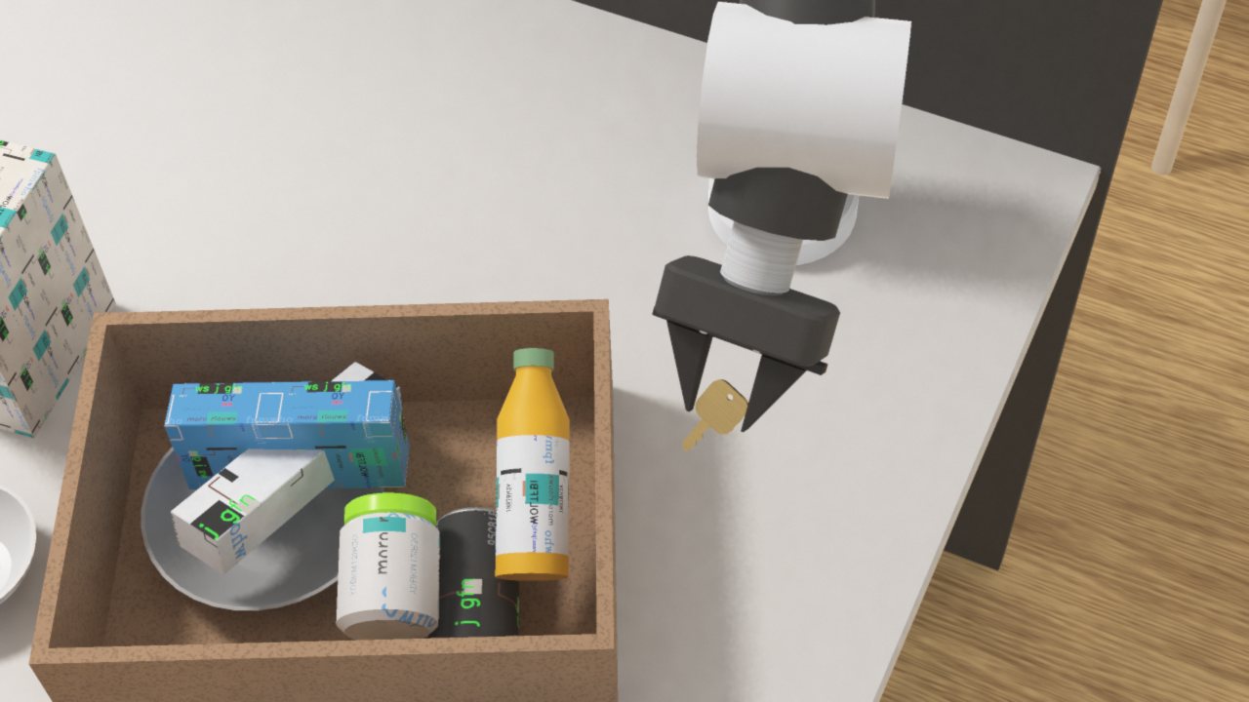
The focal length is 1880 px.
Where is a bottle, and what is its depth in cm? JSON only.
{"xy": [533, 475], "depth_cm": 135.4}
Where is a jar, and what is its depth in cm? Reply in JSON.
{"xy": [388, 568], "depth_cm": 132.5}
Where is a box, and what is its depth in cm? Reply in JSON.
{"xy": [292, 422], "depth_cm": 137.9}
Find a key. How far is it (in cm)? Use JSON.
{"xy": [717, 411], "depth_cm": 111.3}
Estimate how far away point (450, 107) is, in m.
1.738
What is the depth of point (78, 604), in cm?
135.9
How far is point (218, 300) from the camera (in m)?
1.612
